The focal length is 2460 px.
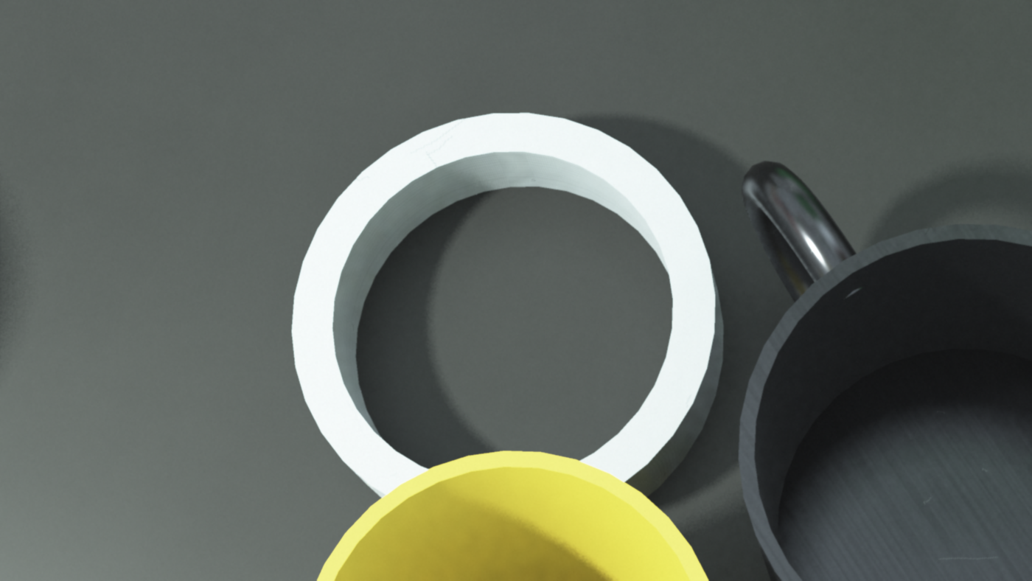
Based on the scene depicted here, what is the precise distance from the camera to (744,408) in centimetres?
46.7

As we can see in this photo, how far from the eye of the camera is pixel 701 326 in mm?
534

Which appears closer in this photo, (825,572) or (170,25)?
(825,572)

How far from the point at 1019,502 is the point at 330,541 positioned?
15.3 centimetres

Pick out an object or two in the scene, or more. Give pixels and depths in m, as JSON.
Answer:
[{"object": "mug", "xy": [890, 399], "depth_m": 0.543}]

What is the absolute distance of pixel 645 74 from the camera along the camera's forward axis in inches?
22.79

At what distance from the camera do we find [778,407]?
49.4 cm

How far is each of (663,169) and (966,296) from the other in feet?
0.304

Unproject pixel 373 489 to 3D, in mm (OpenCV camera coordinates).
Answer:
(-32, 45, 556)

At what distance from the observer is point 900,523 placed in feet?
1.755

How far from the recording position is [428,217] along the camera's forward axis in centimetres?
57.7

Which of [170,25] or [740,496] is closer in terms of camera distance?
[740,496]

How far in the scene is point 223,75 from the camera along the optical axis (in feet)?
1.955

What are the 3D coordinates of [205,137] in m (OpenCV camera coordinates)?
(-0.075, -0.037, 0.592)

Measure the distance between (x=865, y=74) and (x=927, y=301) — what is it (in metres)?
0.082

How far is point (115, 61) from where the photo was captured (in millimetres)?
601

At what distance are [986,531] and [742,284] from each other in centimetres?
7.9
